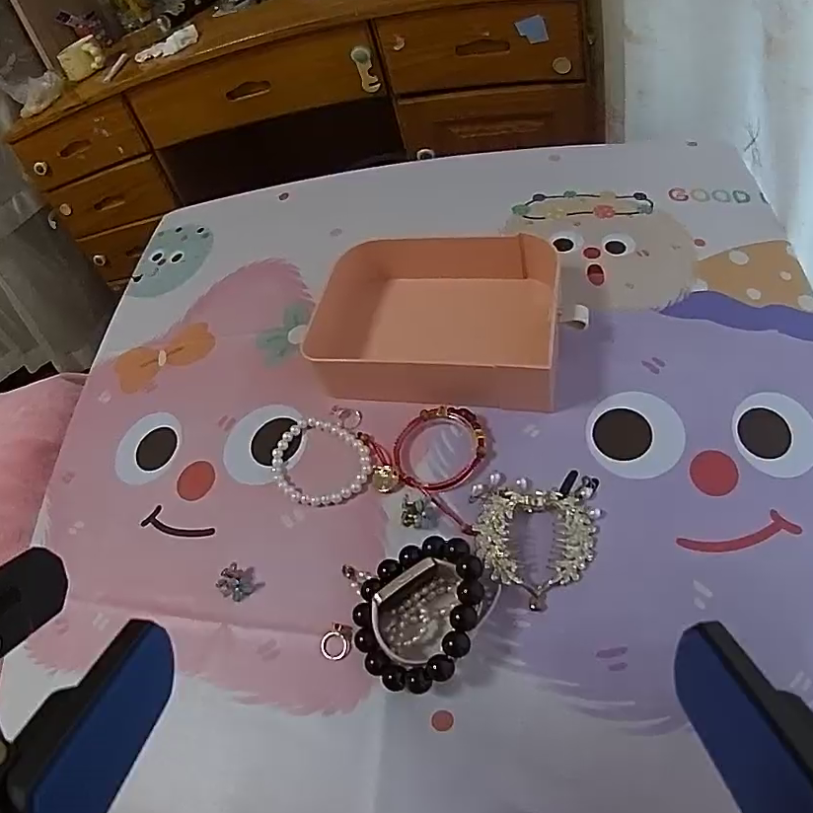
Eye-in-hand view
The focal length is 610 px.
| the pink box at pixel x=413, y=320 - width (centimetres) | 18.4 |
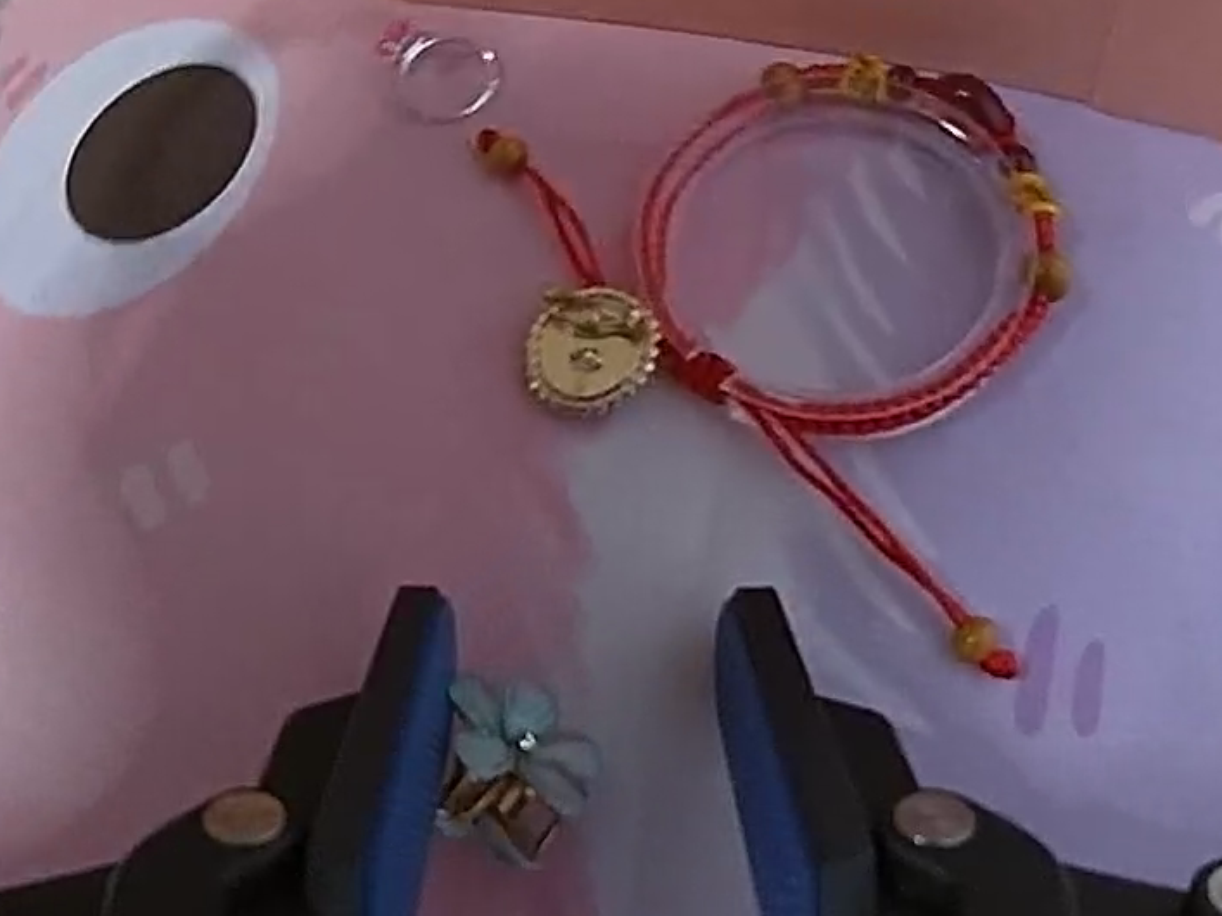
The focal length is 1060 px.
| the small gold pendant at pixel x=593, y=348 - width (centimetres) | 1.9 |
